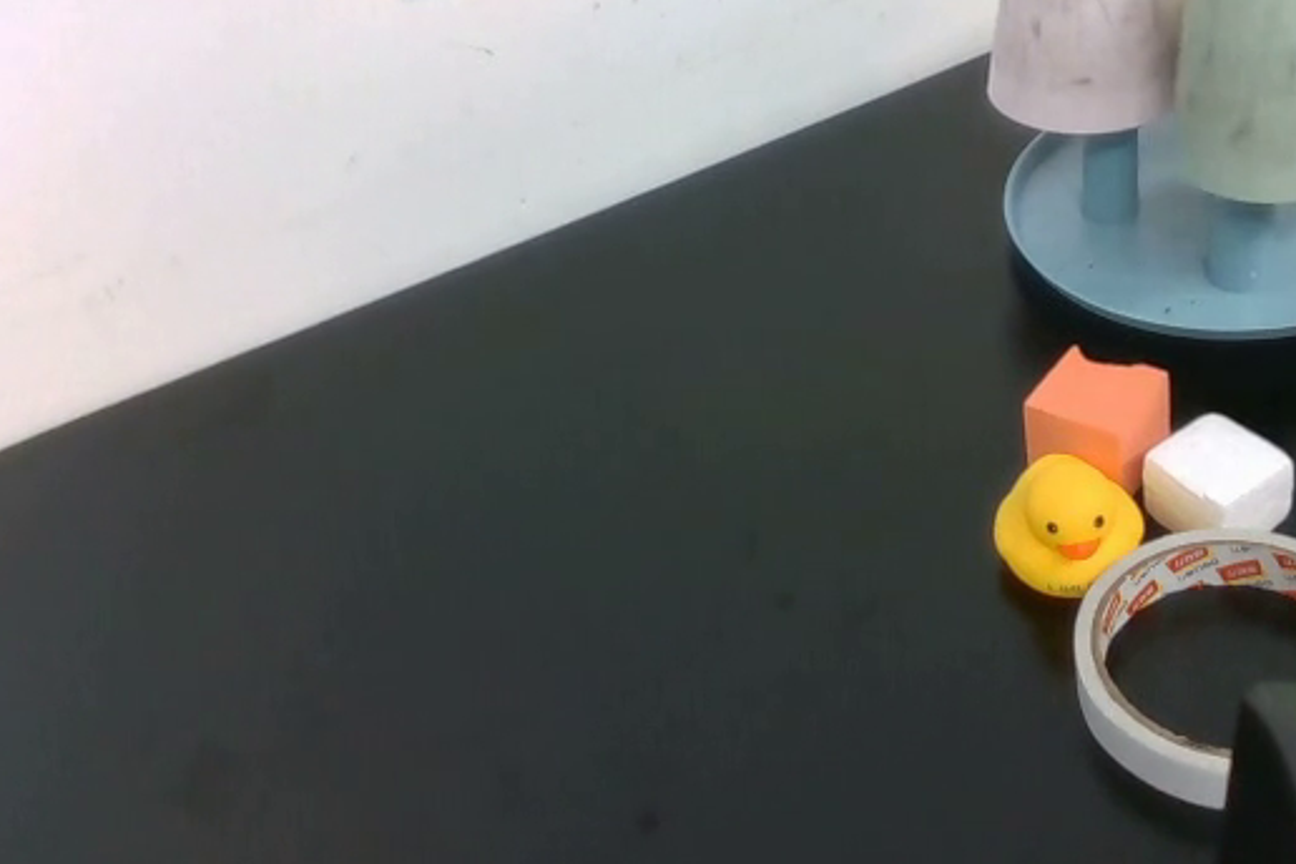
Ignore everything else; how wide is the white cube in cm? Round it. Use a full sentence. The breadth of the white cube is about 5 centimeters.
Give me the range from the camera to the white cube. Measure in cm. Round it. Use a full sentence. The white cube appears at a camera distance of 51 centimeters.
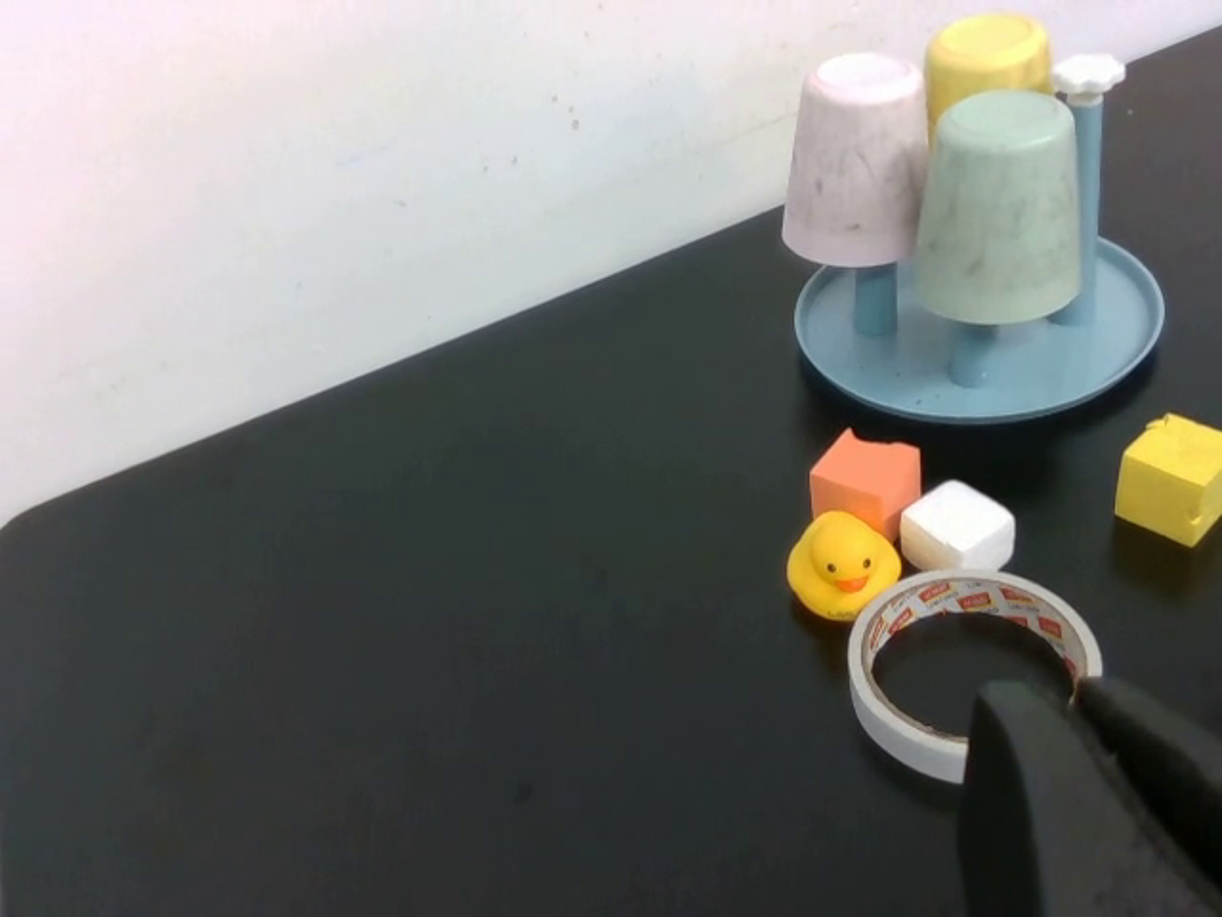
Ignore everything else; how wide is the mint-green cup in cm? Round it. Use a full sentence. The breadth of the mint-green cup is about 7 centimeters.
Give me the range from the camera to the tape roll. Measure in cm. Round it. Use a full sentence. The tape roll appears at a camera distance of 50 centimeters.
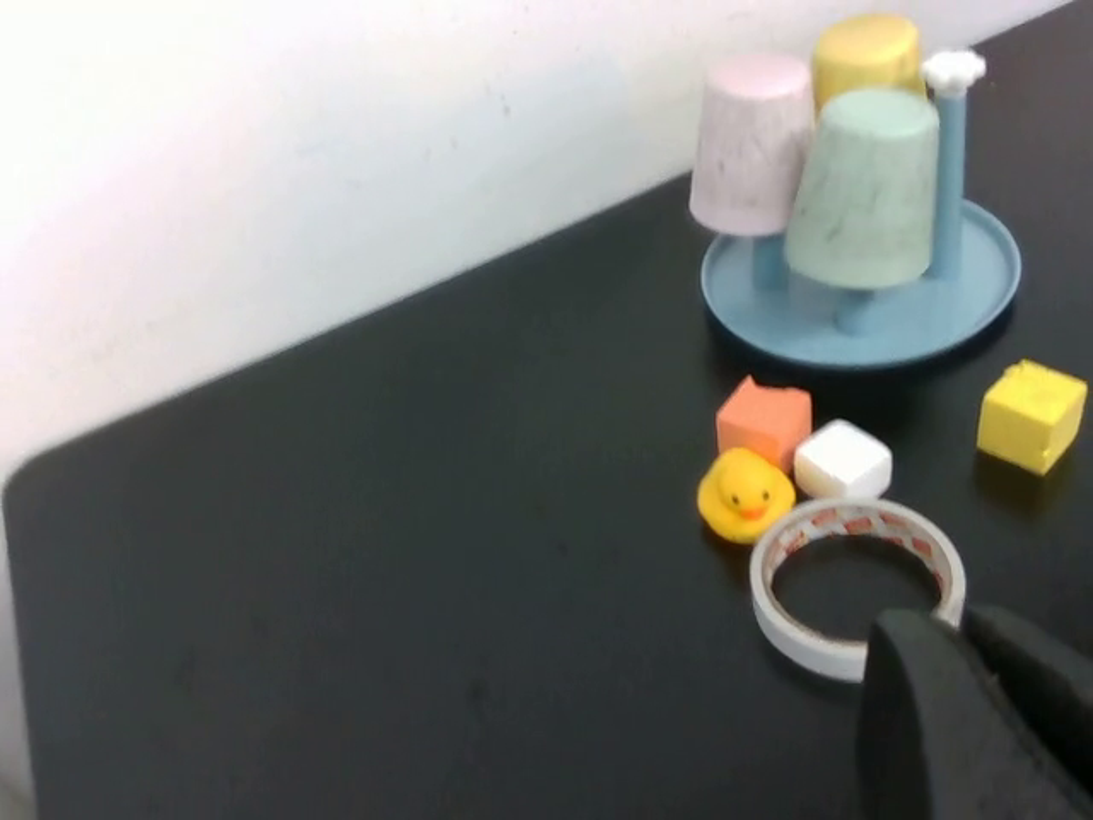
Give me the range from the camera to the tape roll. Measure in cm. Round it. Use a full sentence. The tape roll appears at a camera distance of 47 centimeters.
